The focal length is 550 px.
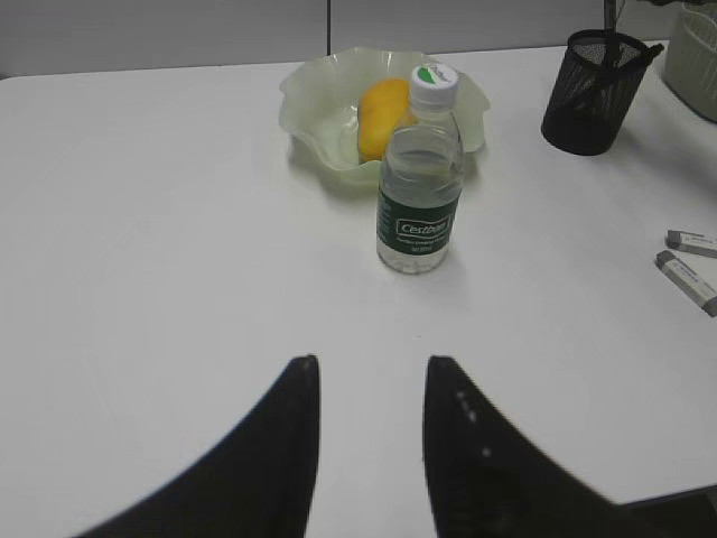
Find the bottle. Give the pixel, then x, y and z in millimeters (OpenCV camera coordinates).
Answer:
(420,192), at (45, -42, 401)

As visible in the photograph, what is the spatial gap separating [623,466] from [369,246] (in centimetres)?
25.1

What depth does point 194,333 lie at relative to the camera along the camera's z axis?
0.417 m

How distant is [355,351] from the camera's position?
412 millimetres

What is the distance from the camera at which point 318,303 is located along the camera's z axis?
441 millimetres

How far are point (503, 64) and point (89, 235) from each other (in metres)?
0.533

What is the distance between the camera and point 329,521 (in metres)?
0.331

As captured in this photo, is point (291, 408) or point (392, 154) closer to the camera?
point (291, 408)

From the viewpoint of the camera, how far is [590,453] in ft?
1.202

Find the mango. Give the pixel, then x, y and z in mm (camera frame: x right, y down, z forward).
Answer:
(382, 111), at (24, -134, 538)

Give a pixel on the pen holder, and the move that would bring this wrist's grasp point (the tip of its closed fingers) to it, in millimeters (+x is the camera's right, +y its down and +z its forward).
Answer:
(588, 94), offset (222, -182, 420)

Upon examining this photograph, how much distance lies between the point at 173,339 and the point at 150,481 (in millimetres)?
104

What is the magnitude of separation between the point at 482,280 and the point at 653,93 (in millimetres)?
399

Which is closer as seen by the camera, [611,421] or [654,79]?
[611,421]

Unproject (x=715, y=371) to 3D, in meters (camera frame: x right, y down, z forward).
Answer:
(0.265, 0.091, 0.413)

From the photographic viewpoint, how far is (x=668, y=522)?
34.3 centimetres

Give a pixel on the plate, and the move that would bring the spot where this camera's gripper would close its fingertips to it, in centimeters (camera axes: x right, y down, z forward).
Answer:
(319, 108), offset (-4.4, -18.3, 47.2)

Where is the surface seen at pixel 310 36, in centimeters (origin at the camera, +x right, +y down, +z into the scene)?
(-5.8, -26.0, 67.8)

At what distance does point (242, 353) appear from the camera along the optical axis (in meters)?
0.407

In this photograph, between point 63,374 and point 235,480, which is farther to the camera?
point 63,374

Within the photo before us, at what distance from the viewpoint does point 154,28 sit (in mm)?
637
